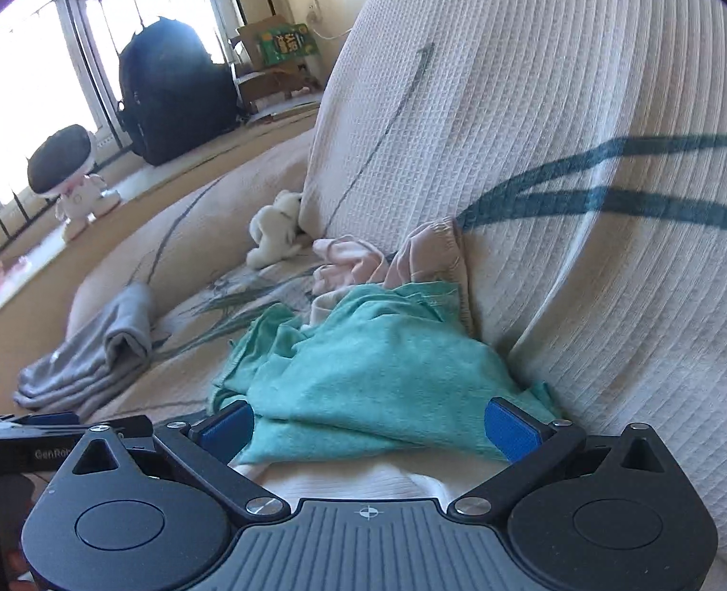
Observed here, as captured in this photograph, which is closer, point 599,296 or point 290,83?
point 599,296

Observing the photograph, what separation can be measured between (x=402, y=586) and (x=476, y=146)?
0.302 meters

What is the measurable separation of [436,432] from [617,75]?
0.267 m

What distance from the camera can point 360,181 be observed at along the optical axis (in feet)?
1.368

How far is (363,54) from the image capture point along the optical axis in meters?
0.425

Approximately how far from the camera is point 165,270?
1.800ft

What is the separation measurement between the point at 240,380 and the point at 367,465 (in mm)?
199

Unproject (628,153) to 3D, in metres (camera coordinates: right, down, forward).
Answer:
(0.168, -0.095, 0.170)

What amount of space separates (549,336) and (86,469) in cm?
26.5

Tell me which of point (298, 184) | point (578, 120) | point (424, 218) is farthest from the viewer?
point (298, 184)

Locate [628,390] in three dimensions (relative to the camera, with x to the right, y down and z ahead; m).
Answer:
(0.179, 0.062, 0.186)

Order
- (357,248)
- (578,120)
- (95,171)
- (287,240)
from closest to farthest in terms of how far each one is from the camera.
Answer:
(578,120)
(357,248)
(287,240)
(95,171)

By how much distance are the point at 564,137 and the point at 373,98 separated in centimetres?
26.7

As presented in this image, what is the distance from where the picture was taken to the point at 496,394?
201mm

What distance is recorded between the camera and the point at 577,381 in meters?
0.218

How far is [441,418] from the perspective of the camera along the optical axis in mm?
186

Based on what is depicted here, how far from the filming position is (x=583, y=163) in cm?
20.0

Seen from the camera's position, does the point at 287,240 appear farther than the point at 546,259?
Yes

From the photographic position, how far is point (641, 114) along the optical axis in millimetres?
157

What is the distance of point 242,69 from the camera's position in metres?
1.027

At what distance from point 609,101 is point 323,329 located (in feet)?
0.945

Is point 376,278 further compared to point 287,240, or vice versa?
point 287,240

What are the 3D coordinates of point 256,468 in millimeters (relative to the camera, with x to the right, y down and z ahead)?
(-71, 111, 205)
